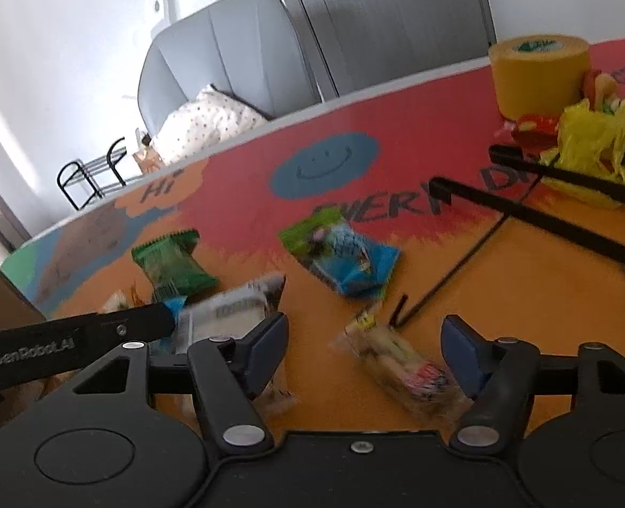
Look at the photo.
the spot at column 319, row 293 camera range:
218 mm
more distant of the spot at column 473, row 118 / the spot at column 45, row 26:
The spot at column 45, row 26
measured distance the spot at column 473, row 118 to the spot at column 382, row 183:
97 mm
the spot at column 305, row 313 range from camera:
212 mm
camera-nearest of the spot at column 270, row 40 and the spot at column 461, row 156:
The spot at column 461, row 156
